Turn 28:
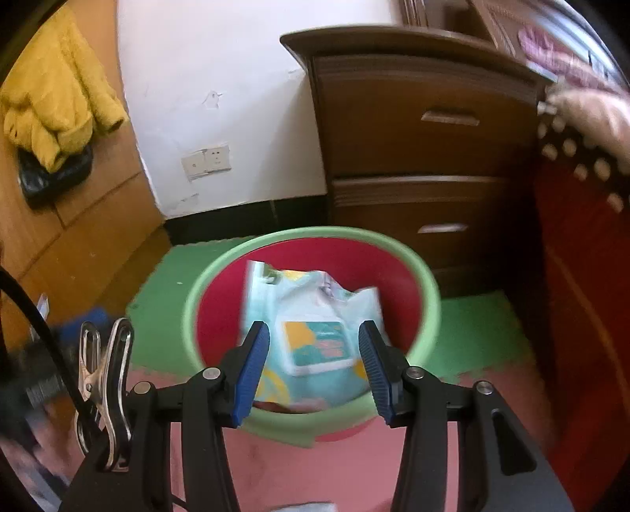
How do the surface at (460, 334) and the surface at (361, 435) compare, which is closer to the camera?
the surface at (361, 435)
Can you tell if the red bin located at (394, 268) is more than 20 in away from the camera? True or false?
false
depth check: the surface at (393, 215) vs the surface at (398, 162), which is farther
the surface at (393, 215)
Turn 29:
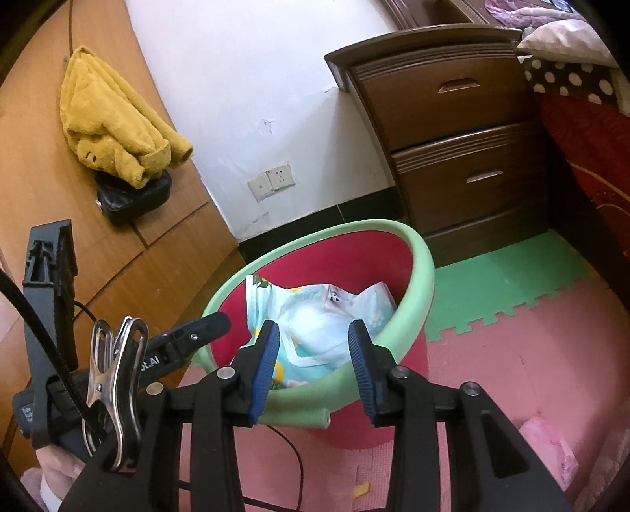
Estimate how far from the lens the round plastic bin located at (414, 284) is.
6.2 in
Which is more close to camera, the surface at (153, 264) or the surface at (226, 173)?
the surface at (153, 264)
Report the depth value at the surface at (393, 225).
9.6 in
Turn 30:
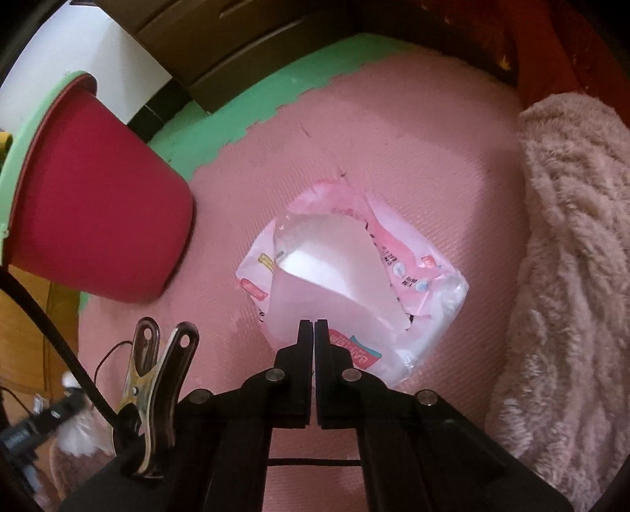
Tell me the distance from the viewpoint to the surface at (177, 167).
16.0 in
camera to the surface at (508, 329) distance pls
4.9 in
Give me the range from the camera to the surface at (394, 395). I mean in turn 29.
2.8 in
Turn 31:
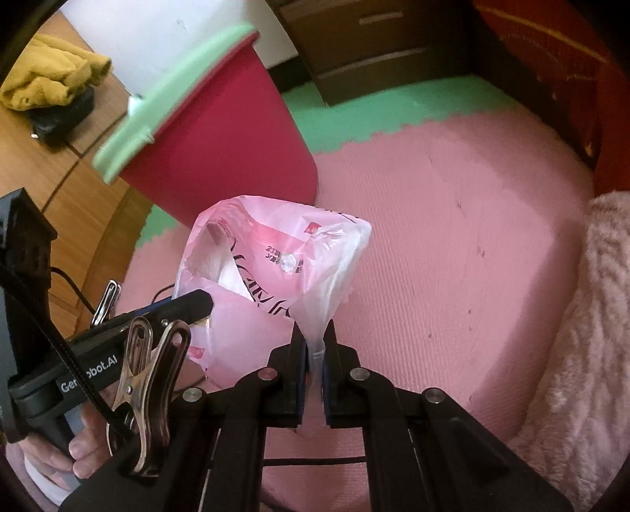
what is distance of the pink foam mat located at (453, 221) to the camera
9.3 in
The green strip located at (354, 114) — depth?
17.4 in
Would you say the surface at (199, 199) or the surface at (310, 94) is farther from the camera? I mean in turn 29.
the surface at (199, 199)
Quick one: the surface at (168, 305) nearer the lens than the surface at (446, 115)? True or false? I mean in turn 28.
false
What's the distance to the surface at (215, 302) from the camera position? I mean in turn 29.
10.8 in
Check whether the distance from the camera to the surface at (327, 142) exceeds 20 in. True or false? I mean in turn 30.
false
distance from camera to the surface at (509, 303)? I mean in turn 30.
5.1 in
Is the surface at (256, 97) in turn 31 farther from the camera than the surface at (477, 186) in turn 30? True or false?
true
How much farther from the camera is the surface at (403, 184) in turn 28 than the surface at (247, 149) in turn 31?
4.9 in
